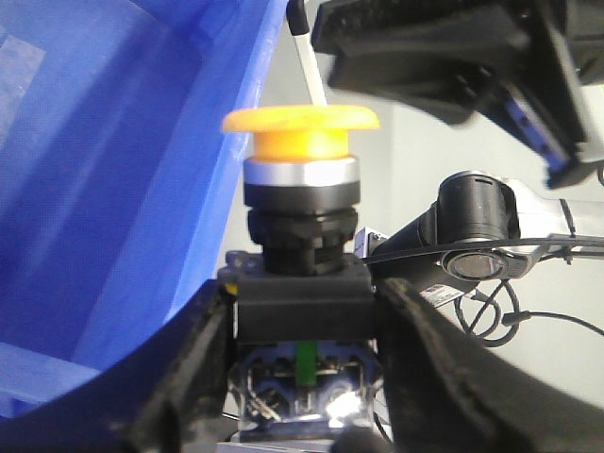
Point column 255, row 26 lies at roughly 36.4 cm from the camera.
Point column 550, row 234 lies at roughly 40.8 cm from the camera.
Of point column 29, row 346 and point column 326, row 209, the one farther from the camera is point column 29, row 346.
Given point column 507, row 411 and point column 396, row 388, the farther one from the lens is point column 396, row 388.
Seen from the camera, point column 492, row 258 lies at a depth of 40.8 cm.
